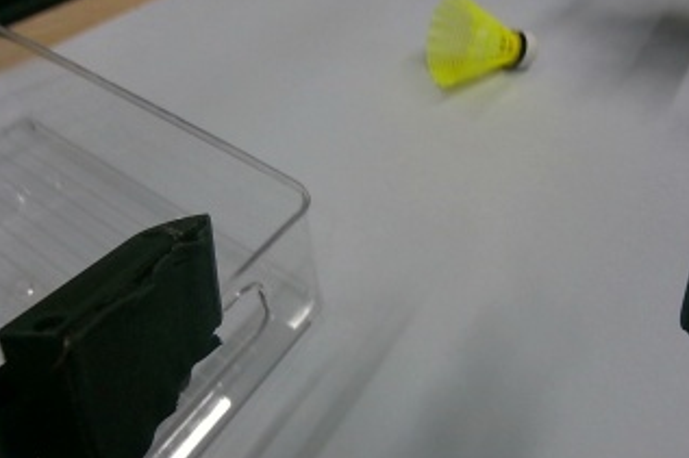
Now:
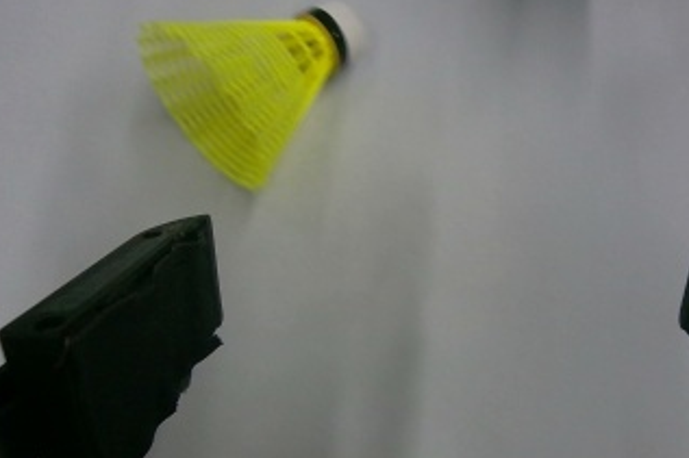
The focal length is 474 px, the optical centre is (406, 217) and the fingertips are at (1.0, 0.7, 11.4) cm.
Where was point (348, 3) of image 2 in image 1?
[536, 35]
